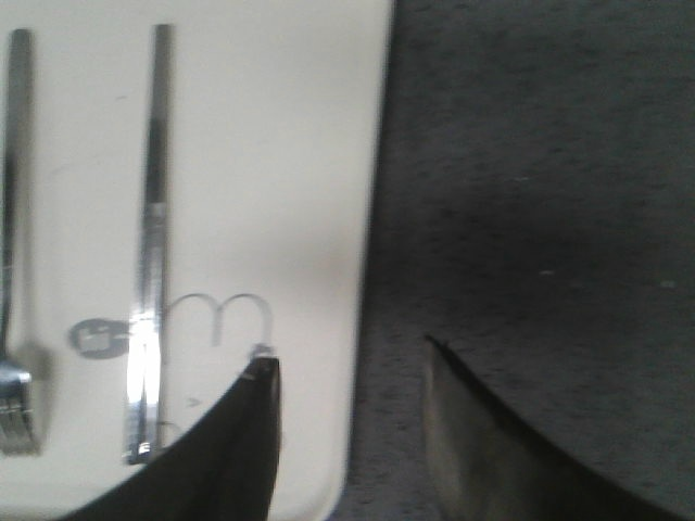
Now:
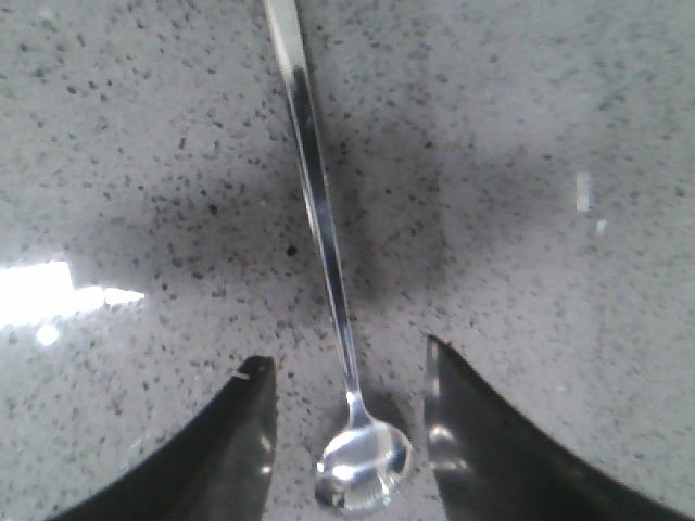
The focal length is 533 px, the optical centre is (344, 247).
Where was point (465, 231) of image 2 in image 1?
out of view
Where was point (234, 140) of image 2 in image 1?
out of view
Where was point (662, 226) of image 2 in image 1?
out of view
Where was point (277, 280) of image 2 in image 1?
out of view
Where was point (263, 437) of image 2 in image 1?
on the gripper
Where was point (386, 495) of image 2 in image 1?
out of view
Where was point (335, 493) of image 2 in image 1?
out of view
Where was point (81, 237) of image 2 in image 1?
out of view
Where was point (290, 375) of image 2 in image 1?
out of view
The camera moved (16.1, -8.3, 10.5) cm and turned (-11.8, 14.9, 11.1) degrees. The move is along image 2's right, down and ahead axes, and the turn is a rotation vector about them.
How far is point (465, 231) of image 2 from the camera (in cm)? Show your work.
Match in image 1: out of view, so can't triangulate
Estimated depth ≈ 18.4 cm
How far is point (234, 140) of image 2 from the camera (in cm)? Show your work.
Match in image 1: out of view, so can't triangulate
Estimated depth ≈ 15.8 cm
